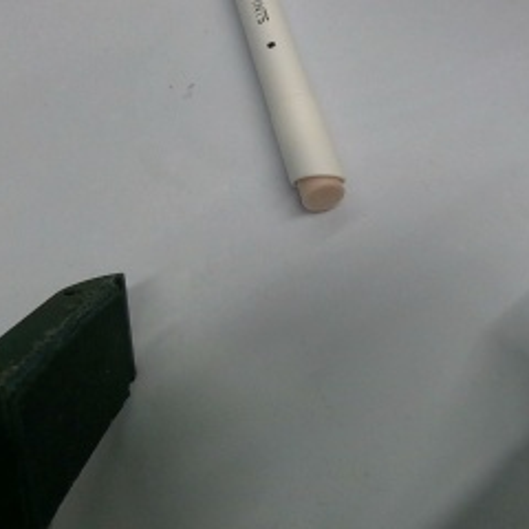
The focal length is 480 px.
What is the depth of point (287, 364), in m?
0.102
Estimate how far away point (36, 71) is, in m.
0.143
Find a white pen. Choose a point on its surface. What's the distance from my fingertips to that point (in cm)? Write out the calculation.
Where the fingertips would meet: pixel (340, 296), depth: about 11.4 cm
White pen: pixel (307, 150), depth: about 11.4 cm
Ahead = object depth - fingertip depth = 11.4 - 11.4 = 0.0 cm
Right of the fingertips: about -0.8 cm
Down from the fingertips: about -3.4 cm
Total distance = sqrt(ahead^2 + right^2 + down^2) = sqrt(0.0^2 + (-0.8)^2 + (-3.4)^2) = 3.5 cm
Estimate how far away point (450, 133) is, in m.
0.131
